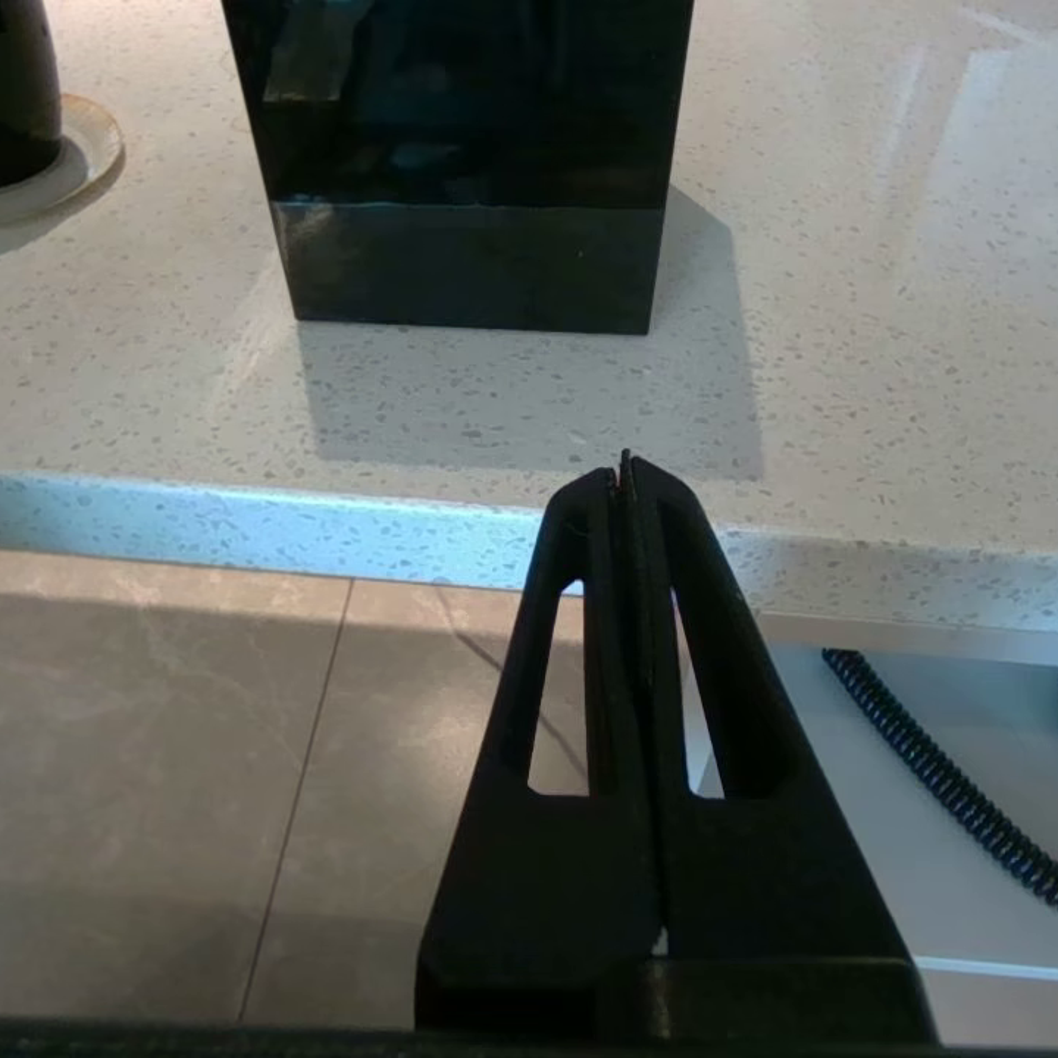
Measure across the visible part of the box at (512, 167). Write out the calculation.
Real size ≈ 12.4 cm
Endpoints: (259, 167), (670, 167)
Size in the image = 670 - 259 = 411 px
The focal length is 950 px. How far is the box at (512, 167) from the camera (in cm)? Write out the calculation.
Distance from the camera = focal length × real size / size in the image = 950 × 12.4 / 411 = 28.7 cm
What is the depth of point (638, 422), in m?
0.32
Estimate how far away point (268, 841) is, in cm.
110.5
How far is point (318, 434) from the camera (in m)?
0.31
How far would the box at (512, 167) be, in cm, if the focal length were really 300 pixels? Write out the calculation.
Distance from the camera = focal length × real size / size in the image = 300 × 12.4 / 411 = 9.1 cm
